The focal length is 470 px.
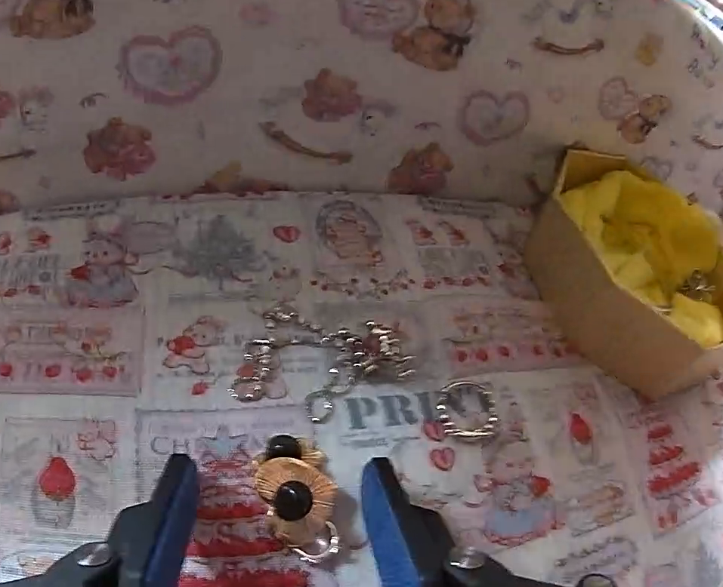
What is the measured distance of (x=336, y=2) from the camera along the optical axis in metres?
0.135

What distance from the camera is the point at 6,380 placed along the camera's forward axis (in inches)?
4.37

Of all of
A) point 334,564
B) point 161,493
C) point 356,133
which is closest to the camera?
point 161,493

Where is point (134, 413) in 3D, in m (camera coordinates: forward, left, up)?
(0.119, 0.065, -0.034)

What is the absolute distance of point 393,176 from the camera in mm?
206

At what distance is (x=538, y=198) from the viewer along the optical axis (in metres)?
0.234

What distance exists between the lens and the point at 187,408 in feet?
0.412

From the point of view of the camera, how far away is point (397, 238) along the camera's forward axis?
19.3cm

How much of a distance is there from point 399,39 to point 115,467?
0.554ft

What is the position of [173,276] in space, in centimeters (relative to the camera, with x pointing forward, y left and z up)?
(15.5, 6.6, 0.7)

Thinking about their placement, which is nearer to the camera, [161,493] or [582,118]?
[161,493]

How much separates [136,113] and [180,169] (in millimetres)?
32

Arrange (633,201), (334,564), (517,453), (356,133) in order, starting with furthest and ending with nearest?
1. (633,201)
2. (356,133)
3. (517,453)
4. (334,564)

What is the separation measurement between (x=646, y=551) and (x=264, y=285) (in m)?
0.173

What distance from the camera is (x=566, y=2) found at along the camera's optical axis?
0.479 feet

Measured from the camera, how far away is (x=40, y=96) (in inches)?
4.93

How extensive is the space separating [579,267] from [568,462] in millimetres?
74

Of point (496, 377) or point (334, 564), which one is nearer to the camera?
point (334, 564)

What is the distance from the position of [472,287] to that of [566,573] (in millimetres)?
113

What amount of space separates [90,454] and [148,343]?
41mm

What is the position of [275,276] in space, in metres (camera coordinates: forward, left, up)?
(0.166, 0.031, 0.006)

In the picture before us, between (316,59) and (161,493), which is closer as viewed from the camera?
(161,493)

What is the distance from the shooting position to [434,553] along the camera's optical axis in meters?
0.076
